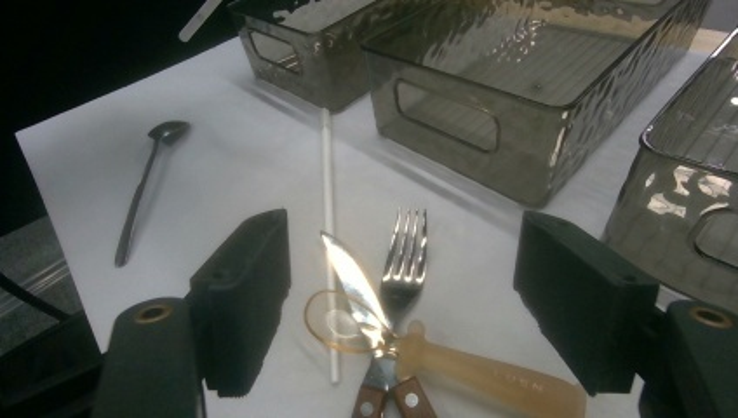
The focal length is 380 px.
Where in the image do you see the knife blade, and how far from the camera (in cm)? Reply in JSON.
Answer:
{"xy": [352, 288], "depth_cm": 22.0}

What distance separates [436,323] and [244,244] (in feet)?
0.477

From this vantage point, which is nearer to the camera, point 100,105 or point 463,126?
point 463,126

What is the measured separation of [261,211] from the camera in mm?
280

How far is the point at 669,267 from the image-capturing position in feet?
0.605

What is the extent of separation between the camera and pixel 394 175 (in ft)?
0.934

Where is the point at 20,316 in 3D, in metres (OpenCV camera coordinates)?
(-0.996, 0.305, 1.076)

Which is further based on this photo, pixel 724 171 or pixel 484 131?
pixel 484 131

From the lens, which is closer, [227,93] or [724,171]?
[724,171]

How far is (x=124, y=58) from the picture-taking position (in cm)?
103.9

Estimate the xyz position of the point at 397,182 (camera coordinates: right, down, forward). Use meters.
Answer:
(0.022, -0.020, 0.279)

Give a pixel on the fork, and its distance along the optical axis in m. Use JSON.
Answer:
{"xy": [404, 253], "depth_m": 0.232}

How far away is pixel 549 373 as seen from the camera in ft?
0.574

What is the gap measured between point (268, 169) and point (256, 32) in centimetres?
14.9

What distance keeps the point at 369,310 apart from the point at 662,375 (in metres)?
0.154

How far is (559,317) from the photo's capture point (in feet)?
0.269

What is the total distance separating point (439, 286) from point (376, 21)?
9.57 inches

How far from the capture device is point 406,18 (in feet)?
0.952

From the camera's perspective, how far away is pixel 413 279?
0.218 meters
